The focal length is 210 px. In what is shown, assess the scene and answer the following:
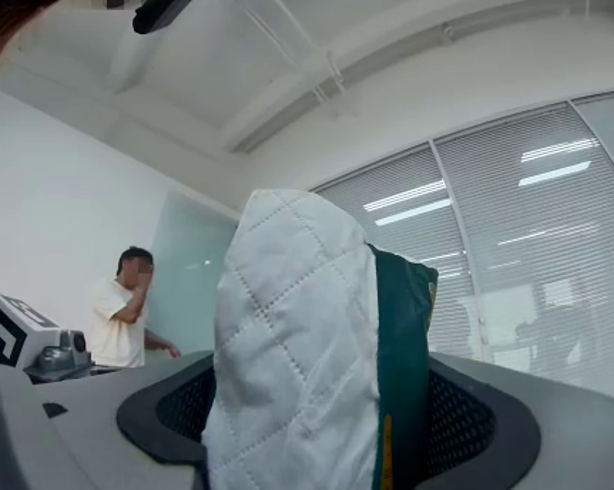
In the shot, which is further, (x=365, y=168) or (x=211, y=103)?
(x=211, y=103)

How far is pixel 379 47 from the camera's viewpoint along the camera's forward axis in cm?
138.8

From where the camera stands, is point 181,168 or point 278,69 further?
point 181,168

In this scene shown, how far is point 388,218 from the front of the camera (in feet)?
4.29

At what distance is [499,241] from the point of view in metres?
0.85

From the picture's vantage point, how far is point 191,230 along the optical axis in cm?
180.3

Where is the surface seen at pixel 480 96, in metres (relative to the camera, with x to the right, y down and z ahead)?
(1.243, -1.085, 1.090)

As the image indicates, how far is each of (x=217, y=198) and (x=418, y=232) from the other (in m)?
2.00

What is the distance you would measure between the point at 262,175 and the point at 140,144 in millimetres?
1283

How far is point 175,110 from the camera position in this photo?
193.9 cm

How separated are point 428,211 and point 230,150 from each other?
232.0cm

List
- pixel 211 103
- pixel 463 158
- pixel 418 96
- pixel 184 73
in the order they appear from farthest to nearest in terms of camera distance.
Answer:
1. pixel 211 103
2. pixel 184 73
3. pixel 418 96
4. pixel 463 158

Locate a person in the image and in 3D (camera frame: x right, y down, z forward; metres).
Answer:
(126,306), at (-1.001, 0.340, 0.978)

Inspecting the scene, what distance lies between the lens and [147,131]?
1.70 meters

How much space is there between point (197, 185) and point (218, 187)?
267 mm

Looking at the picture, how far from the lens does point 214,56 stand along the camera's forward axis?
152.8 cm

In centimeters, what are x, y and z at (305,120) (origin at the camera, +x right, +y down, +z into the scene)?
(-2.7, -138.9, 219.8)

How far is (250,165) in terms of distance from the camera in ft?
8.48
